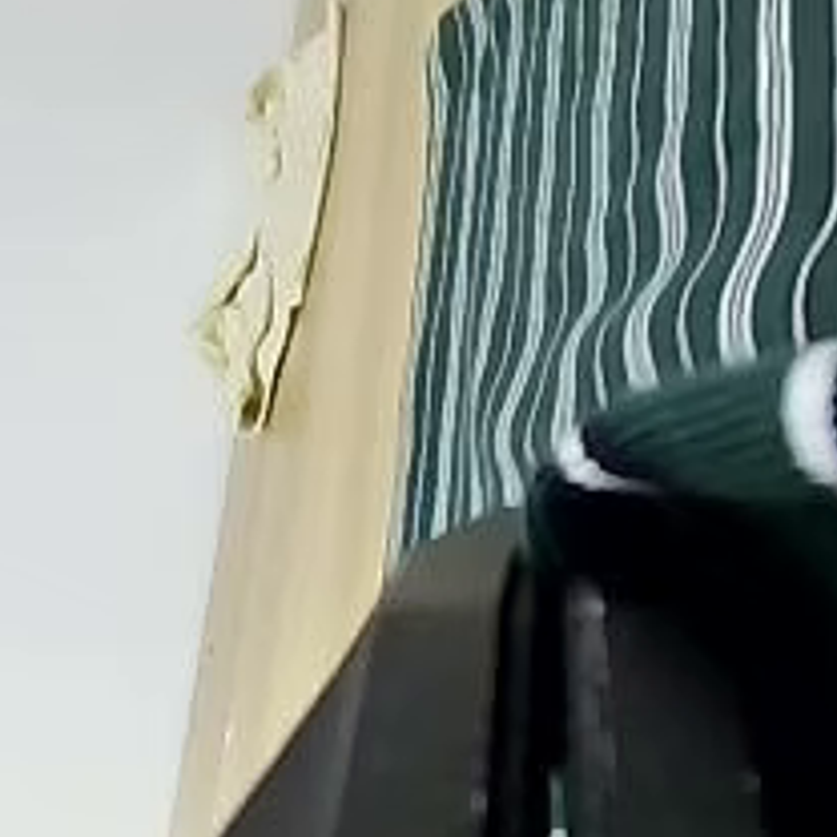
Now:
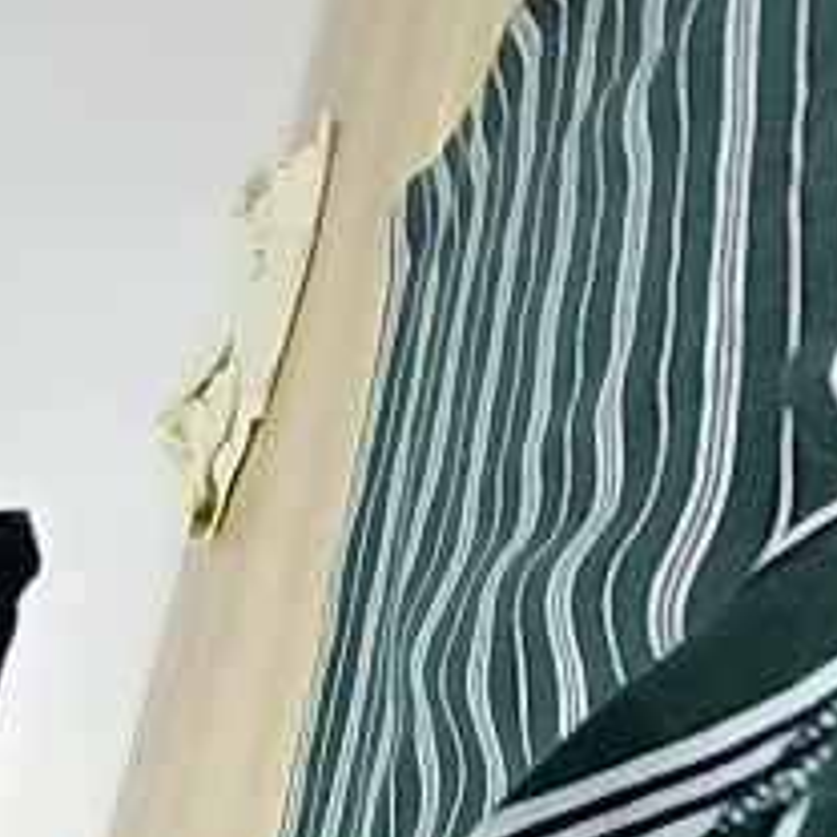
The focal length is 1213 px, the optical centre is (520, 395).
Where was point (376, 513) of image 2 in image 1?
[440, 334]
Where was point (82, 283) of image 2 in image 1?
[108, 195]
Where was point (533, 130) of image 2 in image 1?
out of view
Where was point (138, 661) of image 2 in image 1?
[200, 554]
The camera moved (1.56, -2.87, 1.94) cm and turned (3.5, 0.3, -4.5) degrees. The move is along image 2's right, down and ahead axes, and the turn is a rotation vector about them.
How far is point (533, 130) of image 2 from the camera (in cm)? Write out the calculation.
Same point in image 1: out of view, so can't triangulate
Depth ≈ 33.0 cm
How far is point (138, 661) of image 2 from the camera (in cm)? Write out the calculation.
Same point in image 1: (200, 554)
Lens distortion: small
Without the rotation = (200, 554) rotated by (-3.5, -0.3, 4.5) degrees = (176, 604)
Disparity in y = 604 - 661 = -57 px
Pixels from centre = 604 - 395 = 209 px
Depth = (focal length * move down - pixels from centre * move ahead) / disparity = (1213 * (-2.87) - 209 * 1.94) / (-57) = (-3481.31 - 405.46) / (-57) = -3886.77 / (-57) = 68.2 cm
